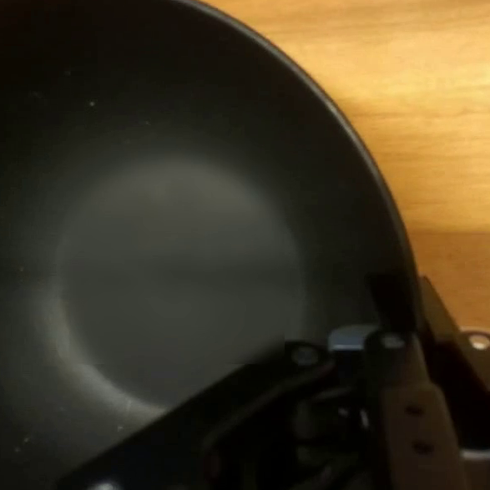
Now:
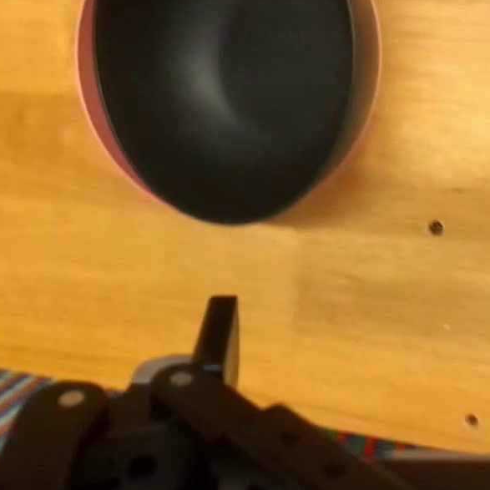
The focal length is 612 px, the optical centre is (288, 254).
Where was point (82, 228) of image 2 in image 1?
hidden
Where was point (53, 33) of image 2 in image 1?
hidden
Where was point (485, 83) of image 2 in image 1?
out of view
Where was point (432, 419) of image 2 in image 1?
out of view
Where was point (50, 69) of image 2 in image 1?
hidden
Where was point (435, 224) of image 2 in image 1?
hidden
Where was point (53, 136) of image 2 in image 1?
hidden
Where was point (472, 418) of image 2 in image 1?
out of view
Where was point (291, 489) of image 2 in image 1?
on the gripper
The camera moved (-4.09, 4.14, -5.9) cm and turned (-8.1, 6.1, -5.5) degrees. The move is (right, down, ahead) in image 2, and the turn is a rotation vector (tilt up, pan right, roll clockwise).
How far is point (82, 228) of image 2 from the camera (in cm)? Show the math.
Same point in image 1: hidden, so can't triangulate
Depth by eye ≈ 44.1 cm
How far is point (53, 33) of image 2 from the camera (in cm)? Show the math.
Same point in image 1: hidden, so can't triangulate
Depth by eye ≈ 41.1 cm
